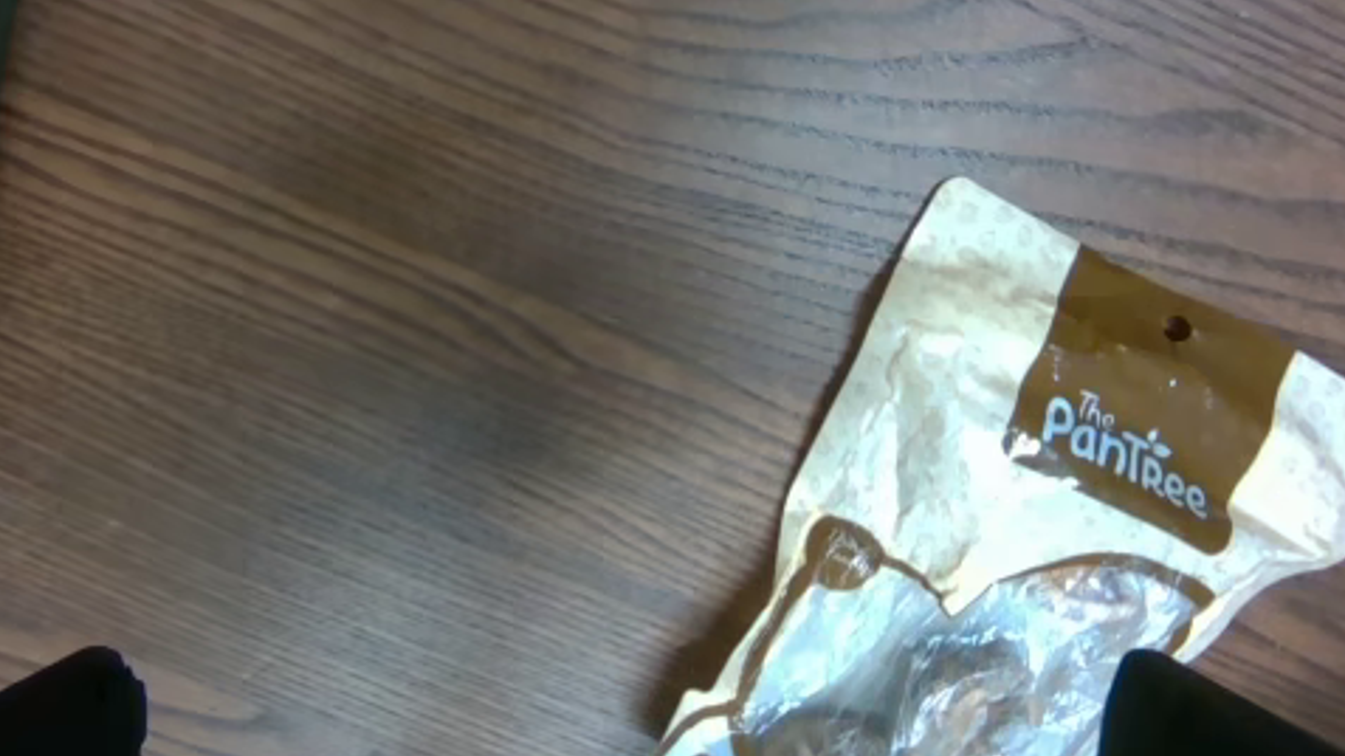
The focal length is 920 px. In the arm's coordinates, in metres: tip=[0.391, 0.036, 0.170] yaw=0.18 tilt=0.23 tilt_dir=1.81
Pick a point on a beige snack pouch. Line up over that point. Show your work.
Beige snack pouch: pixel (1095, 461)
Where the gripper would land: (616, 361)
Error right in the picture ≈ 0.128 m
Error up in the picture ≈ -0.020 m
Picture right, in the arm's axes = (cos(yaw), sin(yaw)) = (cos(0.18), sin(0.18)) = (0.984, 0.179)
Picture up, in the arm's axes = (-sin(yaw), cos(yaw)) = (-0.179, 0.984)
Move = error right * picture right + error up * picture up = 0.128 * (0.984, 0.179) + (-0.020) * (-0.179, 0.984) = (0.130, 0.003) m
Goal = tip + move = (0.391, 0.036) + (0.130, 0.003) = (0.521, 0.039) m
Distance to move = sqrt(0.130^2 + 0.003^2) = 0.130 m
Lined up to begin with (within 0.02 m)? 0.130 >= 0.02, so no
